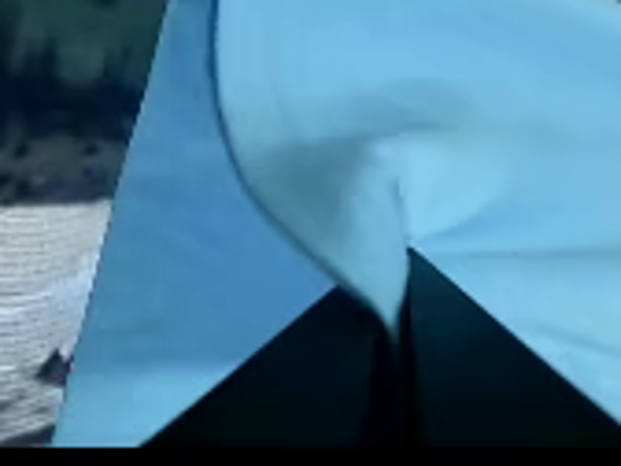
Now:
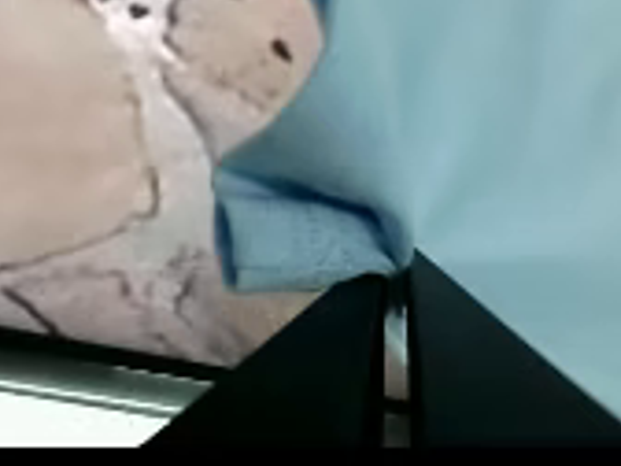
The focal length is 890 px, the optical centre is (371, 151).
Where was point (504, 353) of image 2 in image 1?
on the gripper
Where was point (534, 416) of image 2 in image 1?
on the gripper
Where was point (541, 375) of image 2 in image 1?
on the gripper
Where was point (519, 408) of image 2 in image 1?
on the gripper
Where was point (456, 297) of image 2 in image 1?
on the gripper
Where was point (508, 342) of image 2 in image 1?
on the gripper
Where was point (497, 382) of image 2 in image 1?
on the gripper
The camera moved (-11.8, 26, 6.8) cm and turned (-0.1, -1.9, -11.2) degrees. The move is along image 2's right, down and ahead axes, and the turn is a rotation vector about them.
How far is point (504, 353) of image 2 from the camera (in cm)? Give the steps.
In image 1: it moves with the camera, so can't triangulate
Depth by eye ≈ 12.1 cm
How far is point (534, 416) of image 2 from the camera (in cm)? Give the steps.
In image 1: it moves with the camera, so can't triangulate
Depth by eye ≈ 10.5 cm
